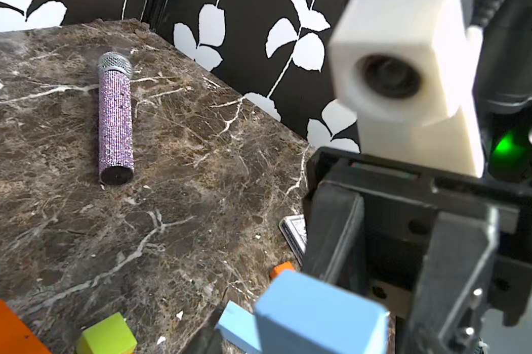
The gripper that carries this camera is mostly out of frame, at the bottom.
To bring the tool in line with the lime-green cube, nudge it left.
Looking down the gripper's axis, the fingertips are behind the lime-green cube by four inches.
